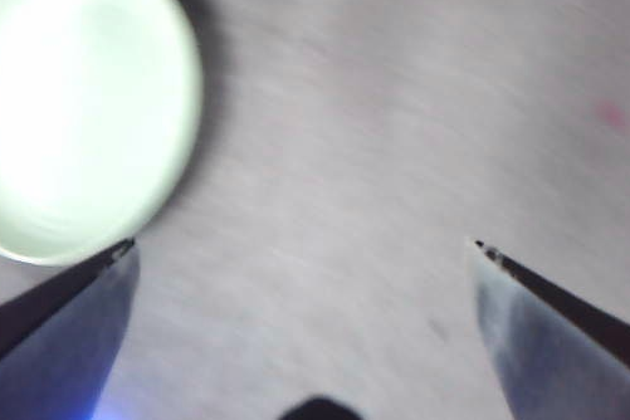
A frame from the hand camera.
Based on this wrist cam shot, is the round pale green plate located at (67, 113) left of where the TCP is now? Reply YES or NO.
Answer: YES
how much further does the gripper need to advance to be level with the round pale green plate located at (67, 113)
Answer: 0.252 metres
